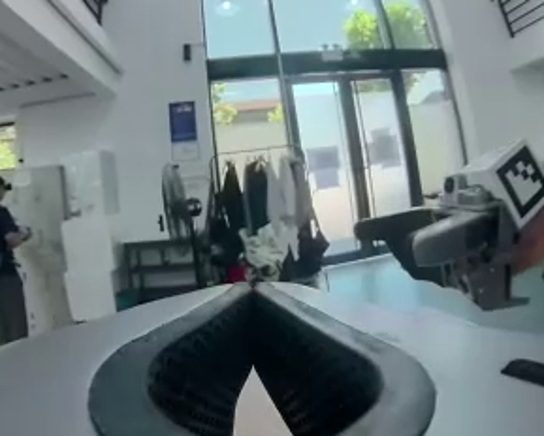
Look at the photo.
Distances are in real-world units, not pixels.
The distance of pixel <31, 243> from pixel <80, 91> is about 1.92 m.
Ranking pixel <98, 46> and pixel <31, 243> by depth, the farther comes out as pixel <31, 243>.
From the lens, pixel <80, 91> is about 2.81 m away.
